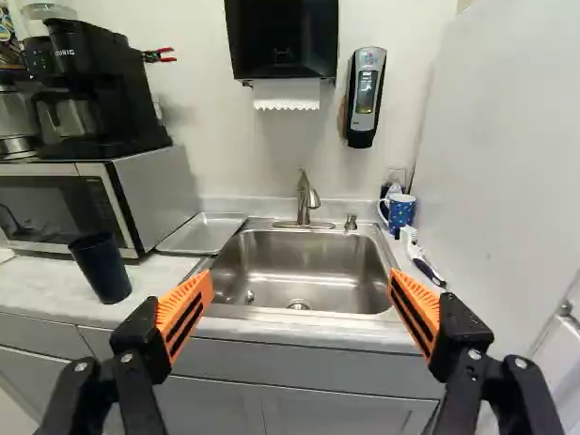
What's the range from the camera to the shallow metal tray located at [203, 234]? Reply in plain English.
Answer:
About 89.8 centimetres.
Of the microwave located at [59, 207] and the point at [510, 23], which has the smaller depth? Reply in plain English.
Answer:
That would be the point at [510, 23].
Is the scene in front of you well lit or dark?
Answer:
It is well lit, with bright light on the walls and counter.
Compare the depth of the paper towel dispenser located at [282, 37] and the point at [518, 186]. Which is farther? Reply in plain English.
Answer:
The paper towel dispenser located at [282, 37] lies farther out.
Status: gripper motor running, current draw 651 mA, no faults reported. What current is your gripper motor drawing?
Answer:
My gripper motor is drawing 651 mA.
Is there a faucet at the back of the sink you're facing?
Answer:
Yes, there is a metal faucet at the back of the sink.
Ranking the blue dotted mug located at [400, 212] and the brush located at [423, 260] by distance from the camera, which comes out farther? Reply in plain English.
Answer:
The blue dotted mug is further away.
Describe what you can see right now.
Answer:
I see a kitchenette counter with a steel sink and faucet, a microwave with a black coffee maker on top, a dark cup, a blue mug, a brush and wall-mounted dispensers, with my two orange-padded gripper fingers in front.
